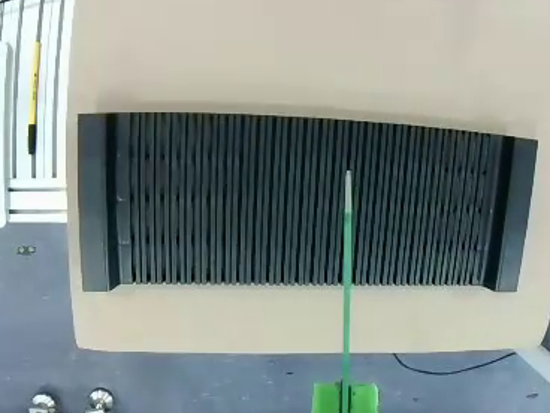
camera to the slotted rack seen at column 307, row 205 distance pls
(Unit: centimeters)
Answer:
55.2 centimeters or so.
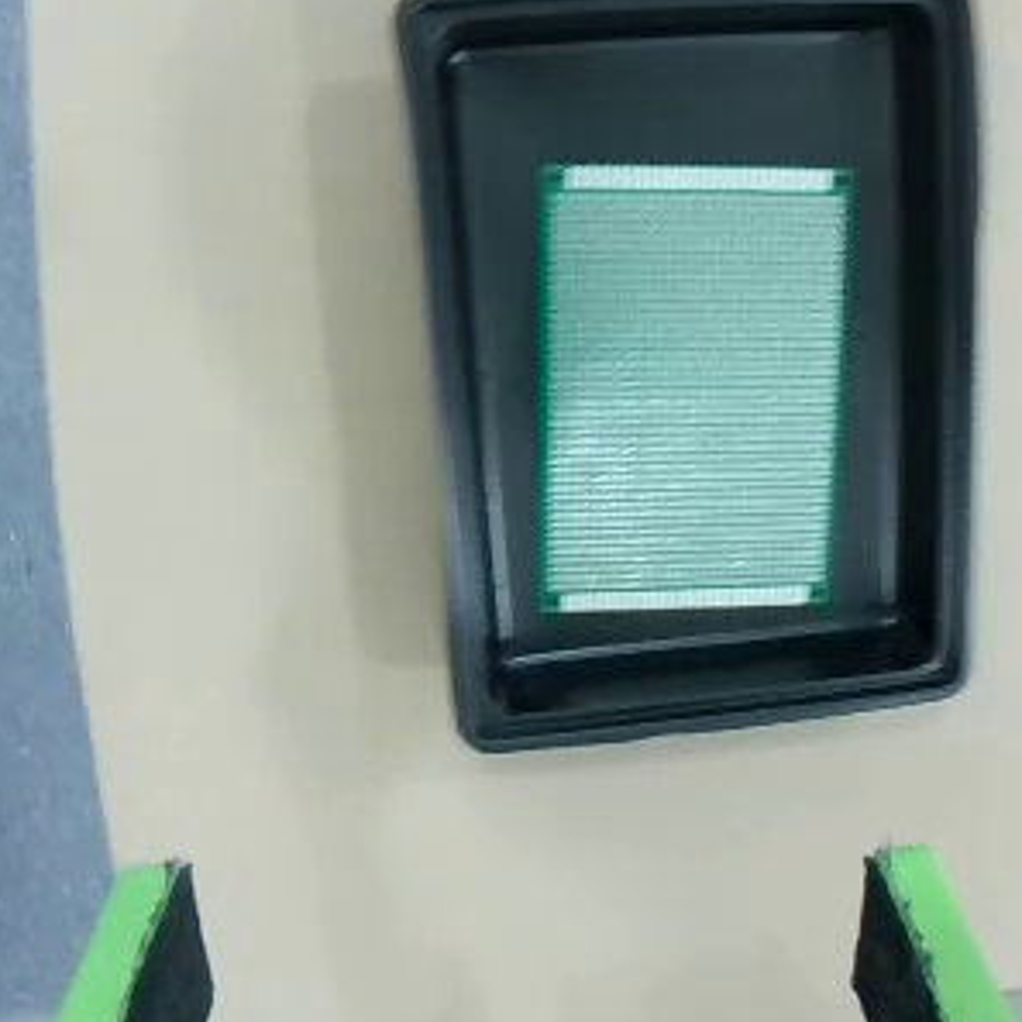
camera to the green board seen at column 693, row 383 distance pls
(Unit: centimeters)
Answer:
32.2 centimeters or so.
